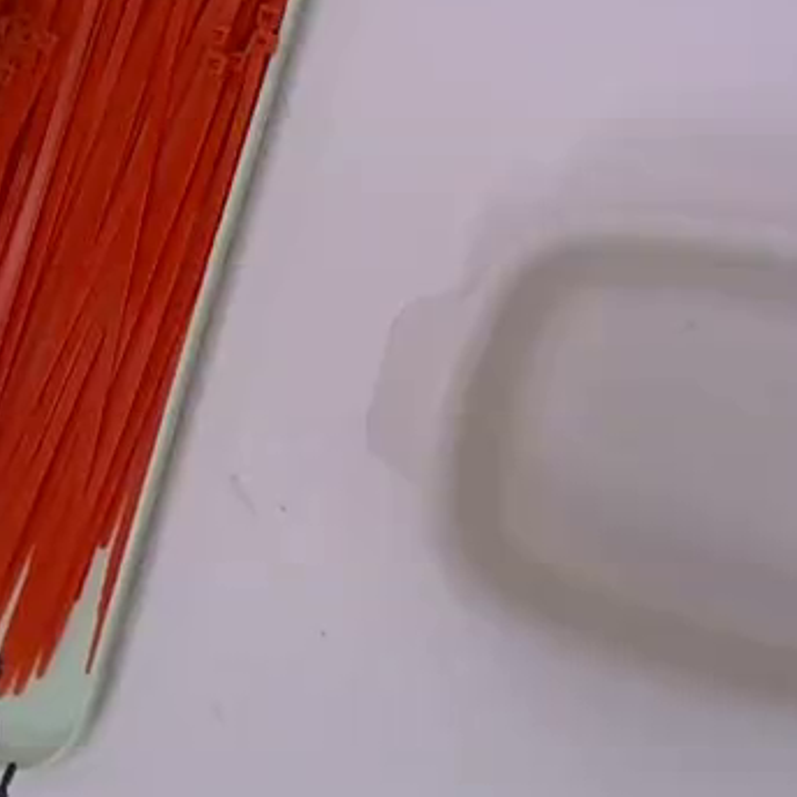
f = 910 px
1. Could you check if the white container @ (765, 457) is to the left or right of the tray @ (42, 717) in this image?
Right
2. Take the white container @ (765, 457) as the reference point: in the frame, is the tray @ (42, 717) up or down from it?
Down
